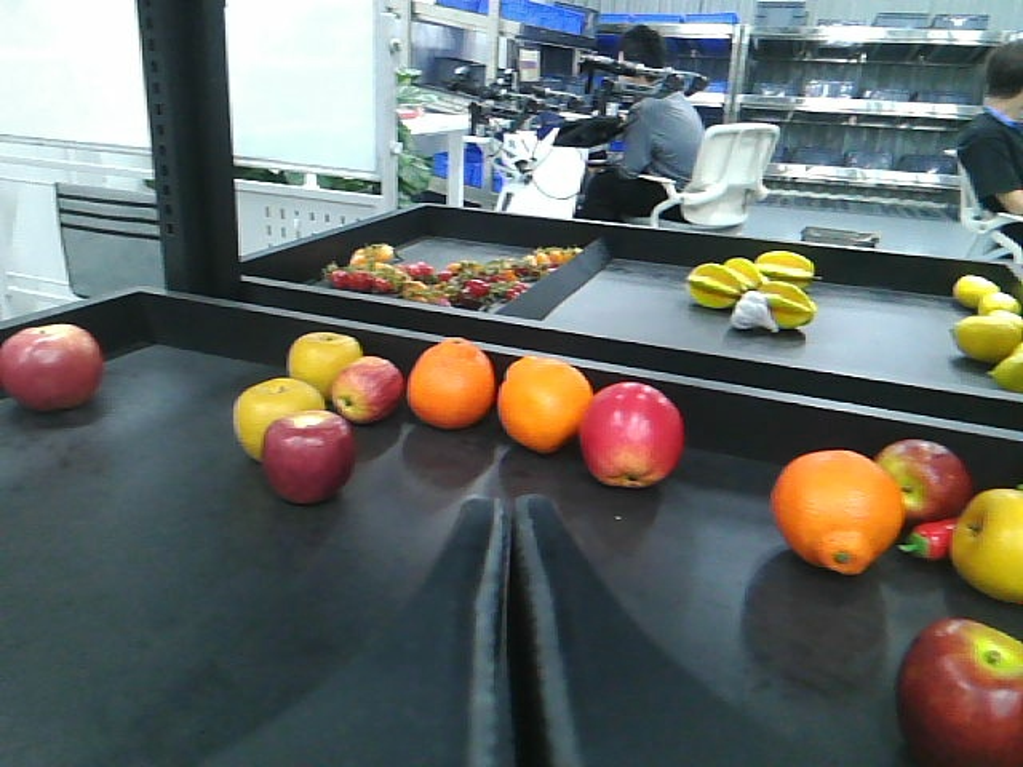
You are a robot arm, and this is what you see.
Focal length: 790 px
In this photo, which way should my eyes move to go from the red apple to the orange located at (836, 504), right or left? right
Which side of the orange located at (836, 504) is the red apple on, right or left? left
